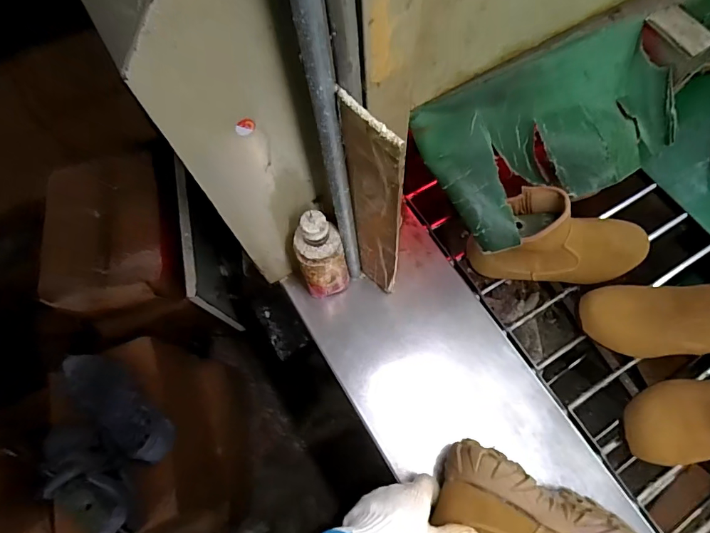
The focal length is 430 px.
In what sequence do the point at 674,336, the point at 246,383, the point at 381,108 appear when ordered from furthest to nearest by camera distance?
the point at 246,383, the point at 674,336, the point at 381,108

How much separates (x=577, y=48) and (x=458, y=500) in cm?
59.6

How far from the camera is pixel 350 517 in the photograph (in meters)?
0.463

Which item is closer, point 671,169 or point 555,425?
point 555,425

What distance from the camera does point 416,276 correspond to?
66.0 cm

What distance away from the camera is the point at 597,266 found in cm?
62.5

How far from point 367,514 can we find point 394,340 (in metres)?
0.234

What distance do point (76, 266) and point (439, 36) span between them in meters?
1.070

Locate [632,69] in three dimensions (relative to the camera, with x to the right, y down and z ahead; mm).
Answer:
(405, -288, 593)

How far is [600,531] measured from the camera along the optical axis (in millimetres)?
434

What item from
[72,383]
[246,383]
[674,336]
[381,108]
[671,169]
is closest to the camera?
[381,108]

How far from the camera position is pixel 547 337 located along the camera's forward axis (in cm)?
87.6

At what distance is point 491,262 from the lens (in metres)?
0.646

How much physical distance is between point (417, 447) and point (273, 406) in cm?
77.6

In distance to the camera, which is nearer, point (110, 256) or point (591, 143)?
point (591, 143)

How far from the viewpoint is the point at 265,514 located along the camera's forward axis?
46.73 inches

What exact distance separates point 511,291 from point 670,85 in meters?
0.465

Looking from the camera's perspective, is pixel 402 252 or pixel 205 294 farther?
pixel 205 294

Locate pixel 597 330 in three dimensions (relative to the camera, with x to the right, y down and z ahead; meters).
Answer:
(0.353, 0.094, 0.596)

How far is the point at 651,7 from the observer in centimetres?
56.9

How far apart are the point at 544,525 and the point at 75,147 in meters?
1.587

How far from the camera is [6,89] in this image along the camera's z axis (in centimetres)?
126.4

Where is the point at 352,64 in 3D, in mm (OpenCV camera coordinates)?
(-1, -149, 320)
